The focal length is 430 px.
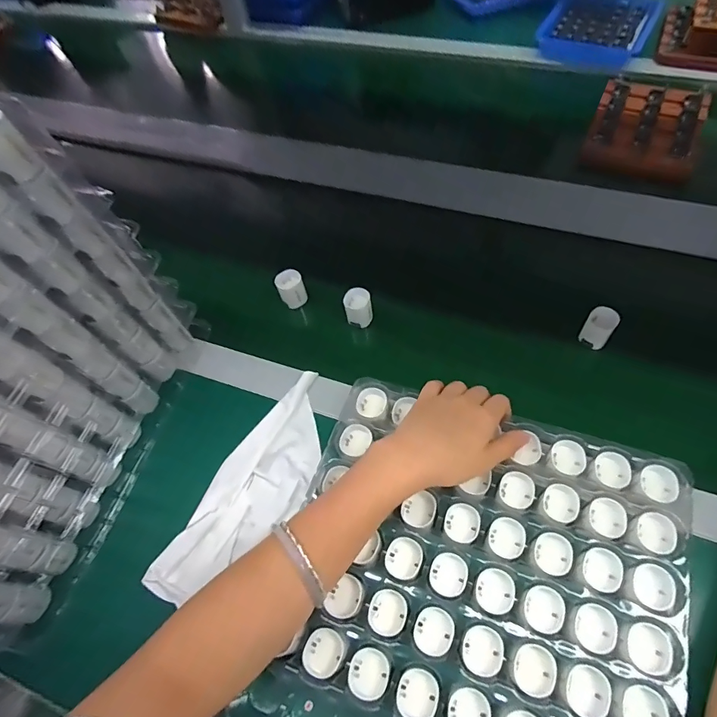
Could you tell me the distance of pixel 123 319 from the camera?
0.410 m

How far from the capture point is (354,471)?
31.2 cm

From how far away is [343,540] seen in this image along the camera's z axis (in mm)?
288

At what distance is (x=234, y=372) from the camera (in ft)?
1.781

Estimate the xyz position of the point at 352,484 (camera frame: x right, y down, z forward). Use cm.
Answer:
(-0.4, 9.3, 30.3)

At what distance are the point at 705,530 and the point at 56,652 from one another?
0.567 metres

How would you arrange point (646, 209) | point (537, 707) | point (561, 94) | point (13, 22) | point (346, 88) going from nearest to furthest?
point (537, 707) → point (646, 209) → point (561, 94) → point (346, 88) → point (13, 22)

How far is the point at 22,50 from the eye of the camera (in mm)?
1165

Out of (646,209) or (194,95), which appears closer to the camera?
(646,209)

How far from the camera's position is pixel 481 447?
32.6 centimetres

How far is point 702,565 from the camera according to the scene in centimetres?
32.1

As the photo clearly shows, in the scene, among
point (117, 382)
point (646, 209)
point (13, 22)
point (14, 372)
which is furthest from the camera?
point (13, 22)

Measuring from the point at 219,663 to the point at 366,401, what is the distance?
232mm

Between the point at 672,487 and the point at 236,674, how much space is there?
35.6 cm

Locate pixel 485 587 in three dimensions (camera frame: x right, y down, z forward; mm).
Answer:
(100, 181, 315)

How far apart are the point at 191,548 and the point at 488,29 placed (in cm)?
101.0

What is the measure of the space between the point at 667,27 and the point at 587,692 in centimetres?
98.2

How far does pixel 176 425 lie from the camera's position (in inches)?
18.67

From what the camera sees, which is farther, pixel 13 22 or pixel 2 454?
pixel 13 22

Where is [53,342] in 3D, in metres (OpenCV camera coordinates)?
(-0.238, -0.010, 0.355)

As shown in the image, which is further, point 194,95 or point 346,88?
point 194,95

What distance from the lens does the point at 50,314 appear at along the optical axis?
1.123 ft

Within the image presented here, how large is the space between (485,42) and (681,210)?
53.8cm
